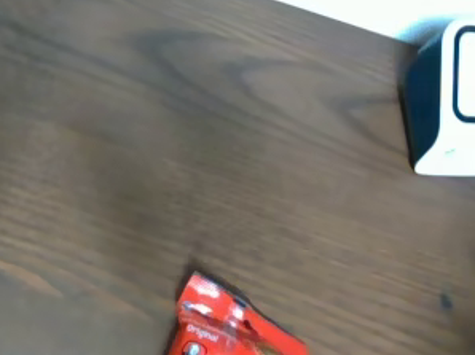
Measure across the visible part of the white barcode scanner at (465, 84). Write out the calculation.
Actual size ≈ 14.0 cm
Edge pixels: (465, 21), (465, 175)
Size in the image = 175 - 21 = 154 px
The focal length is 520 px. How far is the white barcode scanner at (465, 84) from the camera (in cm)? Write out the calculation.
Distance from the camera = focal length × actual size / size in the image = 520 × 14.0 / 154 = 47.3 cm
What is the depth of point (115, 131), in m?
0.46
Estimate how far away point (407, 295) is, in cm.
46.0
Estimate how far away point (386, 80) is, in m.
0.53
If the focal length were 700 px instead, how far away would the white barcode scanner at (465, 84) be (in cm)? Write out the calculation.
Distance from the camera = focal length × actual size / size in the image = 700 × 14.0 / 154 = 63.6 cm
